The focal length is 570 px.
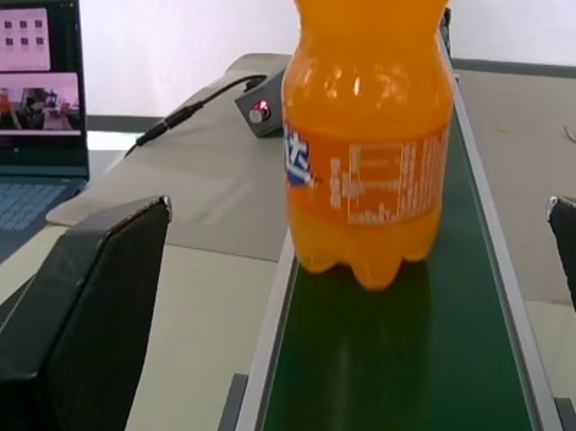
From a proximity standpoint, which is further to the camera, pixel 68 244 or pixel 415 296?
pixel 415 296

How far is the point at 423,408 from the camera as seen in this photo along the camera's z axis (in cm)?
16.5

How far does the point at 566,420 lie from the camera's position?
0.160 metres

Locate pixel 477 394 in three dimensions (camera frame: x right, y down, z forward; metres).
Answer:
(0.056, 0.053, 0.168)

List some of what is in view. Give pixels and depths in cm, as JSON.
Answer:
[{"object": "bottle", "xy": [370, 85], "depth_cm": 18.5}]

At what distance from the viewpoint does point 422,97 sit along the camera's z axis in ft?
0.619

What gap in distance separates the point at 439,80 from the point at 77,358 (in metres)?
0.162

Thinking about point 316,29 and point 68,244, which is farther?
point 316,29

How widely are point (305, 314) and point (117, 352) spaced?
125 millimetres

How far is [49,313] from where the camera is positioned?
6.6 cm

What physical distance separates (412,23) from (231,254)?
0.700 ft

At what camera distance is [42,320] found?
2.57 inches

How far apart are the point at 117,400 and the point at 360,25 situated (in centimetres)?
14.1

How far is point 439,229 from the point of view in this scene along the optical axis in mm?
237

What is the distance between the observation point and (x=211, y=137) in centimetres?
51.4

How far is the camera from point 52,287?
7.0cm

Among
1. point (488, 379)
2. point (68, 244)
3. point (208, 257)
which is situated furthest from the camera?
point (208, 257)

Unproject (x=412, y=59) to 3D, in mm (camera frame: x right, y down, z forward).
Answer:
(42, -52, 187)
